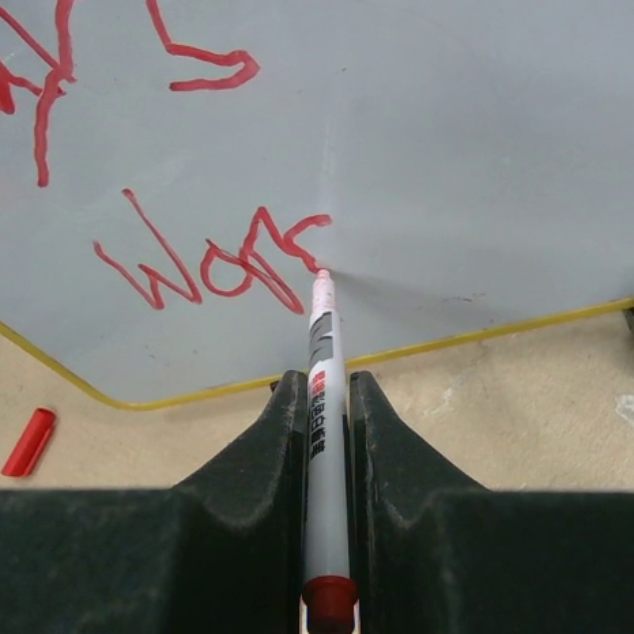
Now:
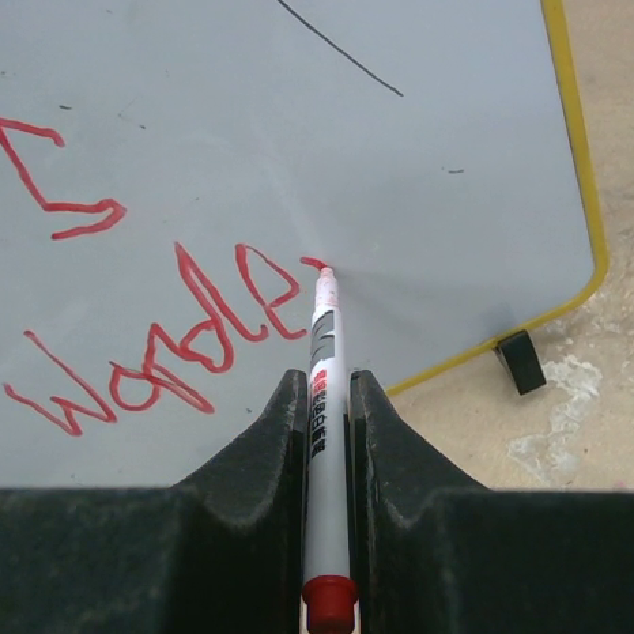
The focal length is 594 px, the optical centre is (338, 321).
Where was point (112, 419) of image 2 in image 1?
[197, 299]
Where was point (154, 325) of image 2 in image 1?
[261, 209]
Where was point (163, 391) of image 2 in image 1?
[256, 281]
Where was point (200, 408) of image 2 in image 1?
[290, 307]
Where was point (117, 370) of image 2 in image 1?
[212, 250]
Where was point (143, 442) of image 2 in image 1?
[227, 326]
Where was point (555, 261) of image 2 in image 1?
out of view
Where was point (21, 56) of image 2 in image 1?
out of view
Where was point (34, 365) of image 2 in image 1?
[129, 225]
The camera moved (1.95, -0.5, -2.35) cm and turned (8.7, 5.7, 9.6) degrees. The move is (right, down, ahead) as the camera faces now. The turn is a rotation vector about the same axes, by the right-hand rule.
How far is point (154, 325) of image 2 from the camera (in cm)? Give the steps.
Same point in image 1: (261, 209)
Lens distortion: small
With the camera's turn undone = (261, 209) rotated by (-8.7, -5.7, -9.6) degrees = (191, 318)
Disparity in x = 191 - 154 = 37 px
Pixels from centre = 191 - 338 = -147 px
Depth = (focal length × move right - pixels from centre × move ahead) / disparity = (594 × 1.95 - (-147) × (-2.35)) / 37 = (1158.3 - 345.45) / 37 = 812.85 / 37 = 22.0 cm
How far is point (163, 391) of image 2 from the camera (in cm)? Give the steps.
Same point in image 1: (256, 281)
Lens distortion: small
With the camera's turn undone = (256, 281) rotated by (-8.7, -5.7, -9.6) degrees = (197, 391)
Disparity in x = 197 - 163 = 34 px
Pixels from centre = 197 - 338 = -141 px
Depth = (focal length × move right - pixels from centre × move ahead) / disparity = (594 × 1.95 - (-141) × (-2.35)) / 34 = (1158.3 - 331.35) / 34 = 826.95 / 34 = 24.3 cm
